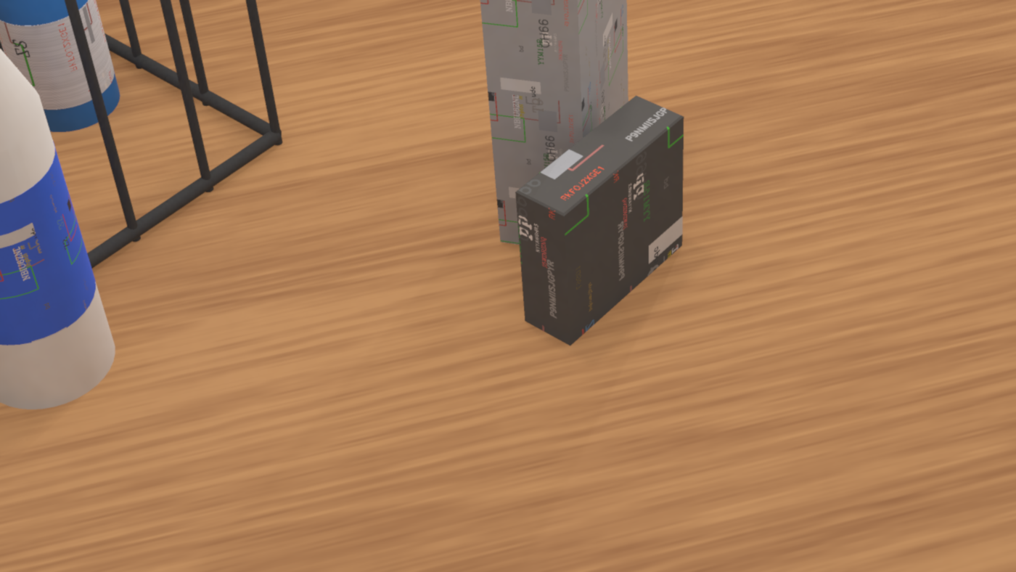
- If I'm looking through this camera, how far away is the box seen at (x=601, y=218)?
- 29.2 inches
- what depth is the point at (x=1002, y=3) at
- 37.1 inches
- Could you tell me how far apart the box seen at (x=601, y=218) and the point at (x=54, y=331) really are?
- 9.4 inches
- The point at (x=124, y=275): more than 70 inches from the lens or not?
- No
- The point at (x=590, y=157) is less than 60 inches from camera, true?
- Yes
- Please report the distance between the lens and the point at (x=54, y=331).
- 28.9 inches
- Range to the point at (x=22, y=349)?
- 28.9 inches
- How far does the point at (x=779, y=477) sit from the point at (x=640, y=215)?
- 5.4 inches
